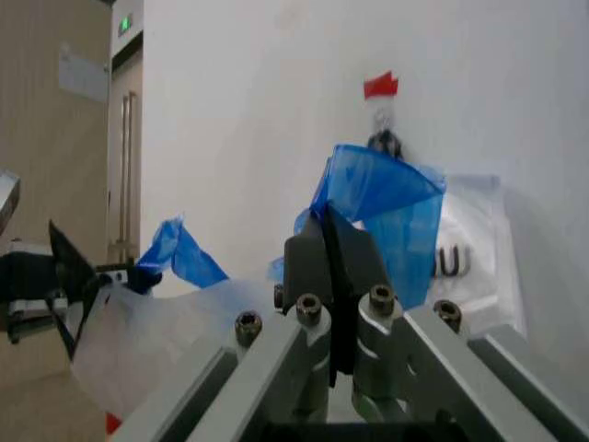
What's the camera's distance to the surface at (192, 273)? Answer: 0.307 meters
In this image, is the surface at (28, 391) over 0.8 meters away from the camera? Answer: yes
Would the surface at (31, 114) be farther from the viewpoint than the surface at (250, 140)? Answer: yes
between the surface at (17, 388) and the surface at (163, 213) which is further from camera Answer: the surface at (17, 388)
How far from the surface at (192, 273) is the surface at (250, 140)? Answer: 0.420 meters
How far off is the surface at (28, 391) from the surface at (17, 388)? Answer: 0.116 meters
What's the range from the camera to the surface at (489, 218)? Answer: 0.369 meters
